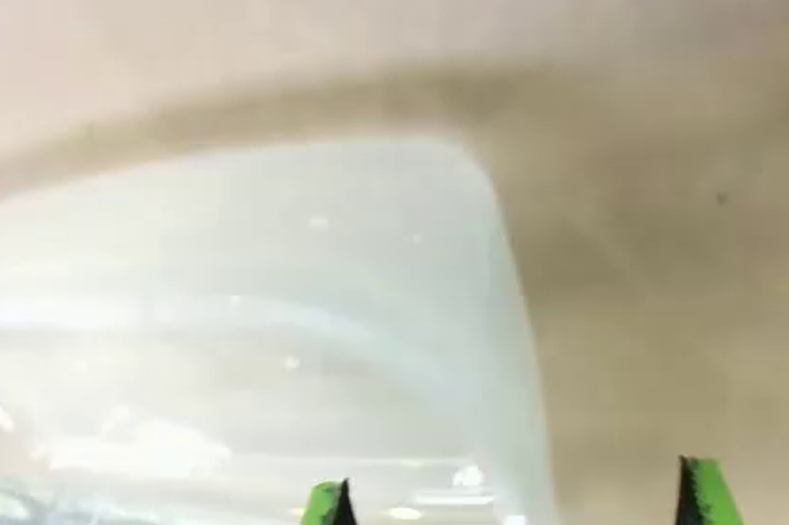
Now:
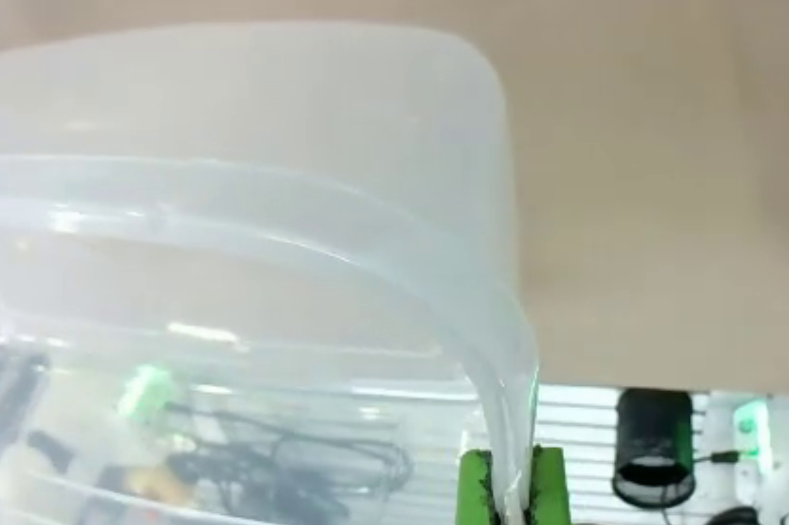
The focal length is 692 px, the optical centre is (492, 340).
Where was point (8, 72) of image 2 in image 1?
out of view
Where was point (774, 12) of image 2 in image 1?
out of view
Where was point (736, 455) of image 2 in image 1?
out of view
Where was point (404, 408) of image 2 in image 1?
out of view
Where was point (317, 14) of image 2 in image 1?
out of view
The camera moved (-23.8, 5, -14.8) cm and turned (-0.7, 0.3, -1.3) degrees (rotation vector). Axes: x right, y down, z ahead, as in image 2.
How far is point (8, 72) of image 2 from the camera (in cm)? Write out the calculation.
In image 1: out of view, so can't triangulate
Depth by eye ≈ 37.5 cm
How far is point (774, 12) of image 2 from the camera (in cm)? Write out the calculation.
In image 1: out of view, so can't triangulate
Depth by eye ≈ 29.3 cm
